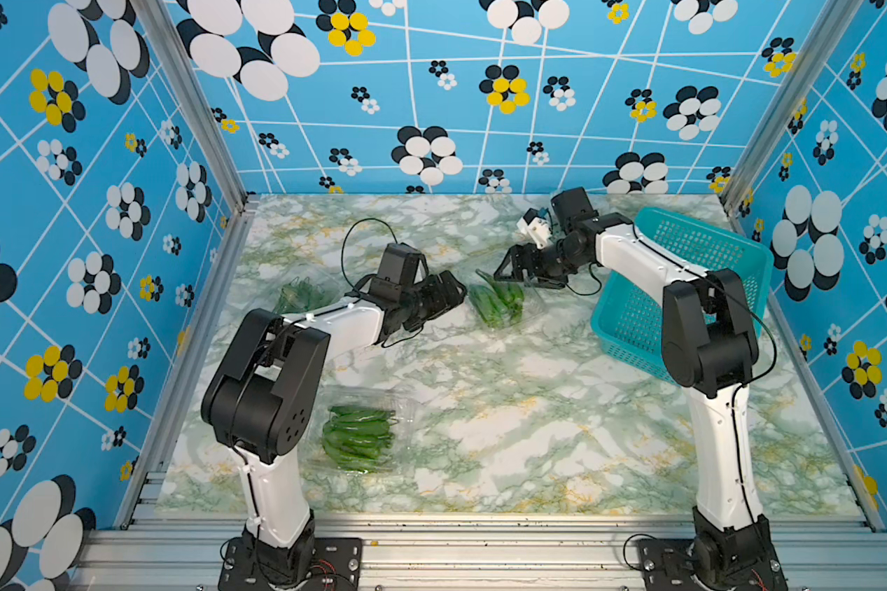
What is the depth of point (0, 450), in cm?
62.8
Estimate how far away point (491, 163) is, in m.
1.209
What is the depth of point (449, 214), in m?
1.201
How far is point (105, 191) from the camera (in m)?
0.816
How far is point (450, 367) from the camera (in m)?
0.959
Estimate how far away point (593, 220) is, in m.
0.806
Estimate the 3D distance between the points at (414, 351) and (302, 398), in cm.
47.0
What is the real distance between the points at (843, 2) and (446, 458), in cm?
101.6
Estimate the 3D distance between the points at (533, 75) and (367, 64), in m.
0.326
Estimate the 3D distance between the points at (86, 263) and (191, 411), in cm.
31.3
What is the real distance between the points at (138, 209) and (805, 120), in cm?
126.0
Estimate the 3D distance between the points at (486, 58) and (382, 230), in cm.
43.5
